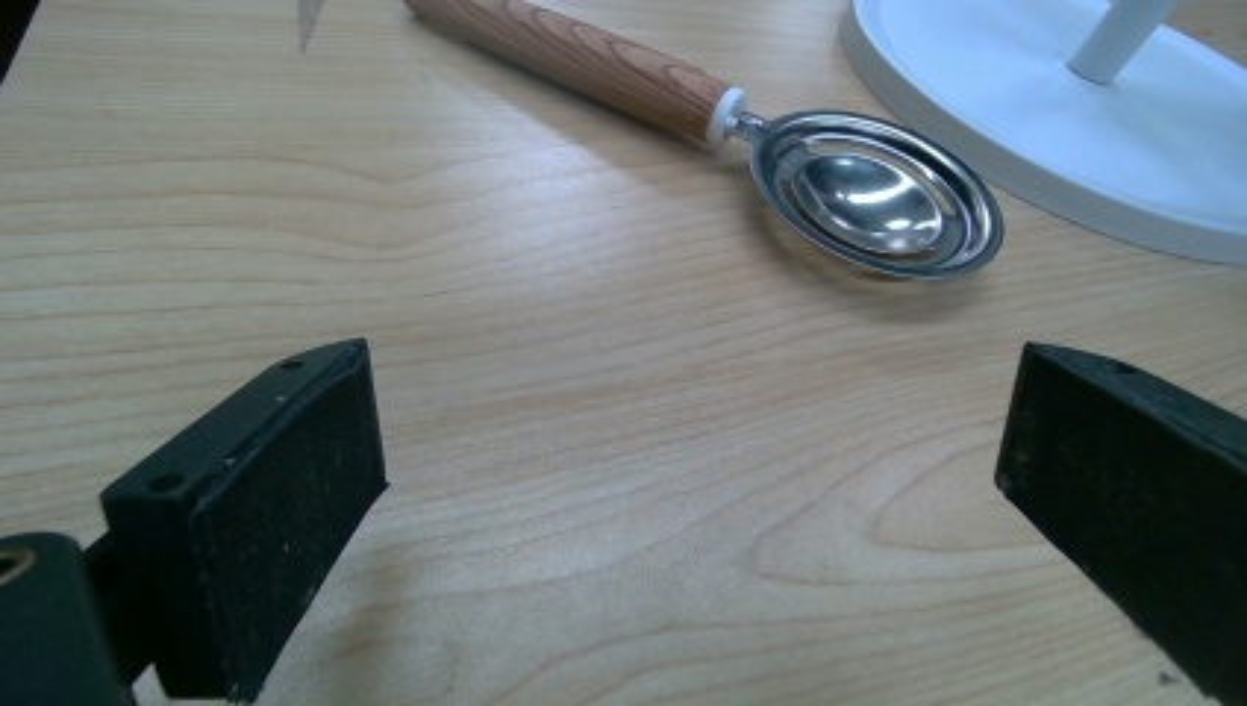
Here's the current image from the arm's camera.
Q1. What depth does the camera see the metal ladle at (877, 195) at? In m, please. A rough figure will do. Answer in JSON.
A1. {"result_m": 0.18}

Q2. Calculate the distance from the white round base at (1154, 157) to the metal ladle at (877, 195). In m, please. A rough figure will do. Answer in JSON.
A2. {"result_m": 0.14}

